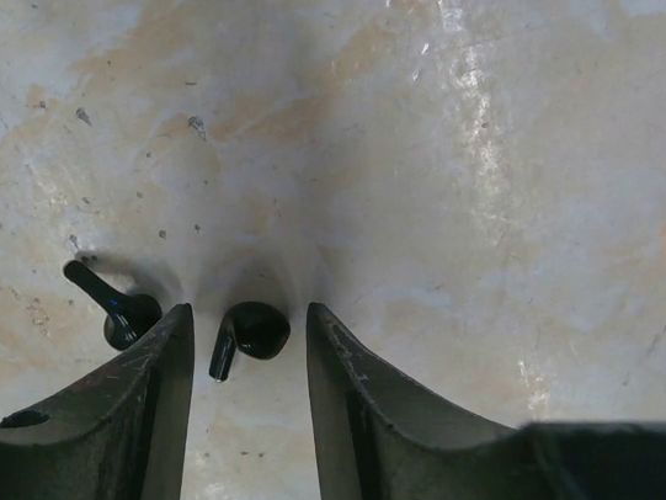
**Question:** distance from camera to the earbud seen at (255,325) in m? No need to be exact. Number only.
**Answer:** 0.15

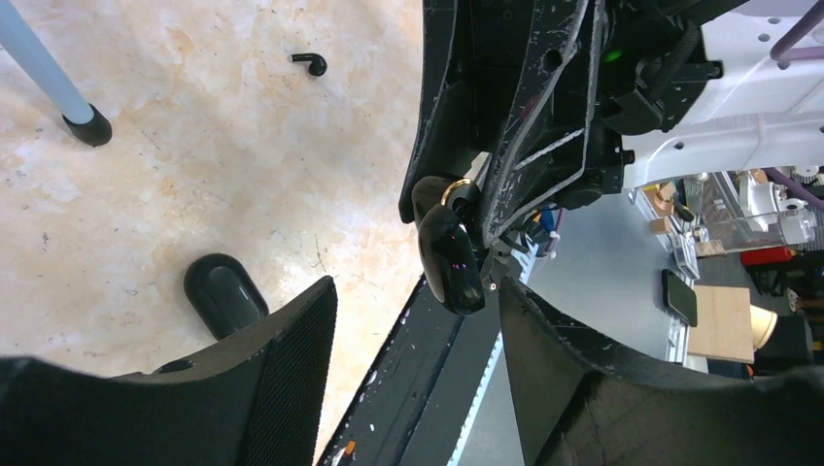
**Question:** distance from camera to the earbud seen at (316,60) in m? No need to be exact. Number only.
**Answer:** 0.37

